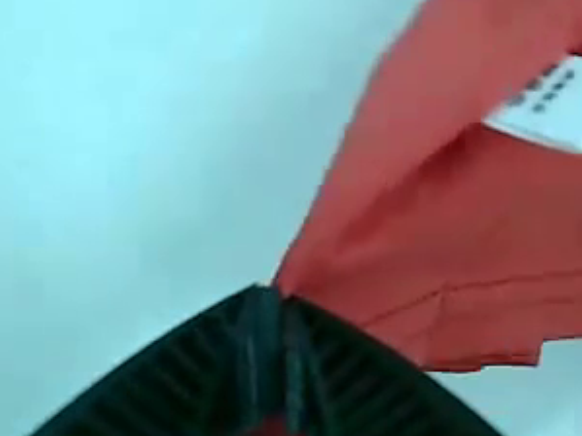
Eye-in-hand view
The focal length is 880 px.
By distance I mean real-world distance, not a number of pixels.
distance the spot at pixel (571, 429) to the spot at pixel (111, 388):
21.2 cm.
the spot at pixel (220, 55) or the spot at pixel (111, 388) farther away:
The spot at pixel (220, 55).
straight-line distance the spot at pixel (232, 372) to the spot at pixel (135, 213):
22.3 cm.
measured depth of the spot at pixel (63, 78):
34.2 cm.
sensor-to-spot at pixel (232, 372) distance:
11.9 cm.
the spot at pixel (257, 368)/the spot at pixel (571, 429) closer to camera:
The spot at pixel (257, 368).
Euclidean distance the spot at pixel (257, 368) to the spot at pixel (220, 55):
20.9 cm.
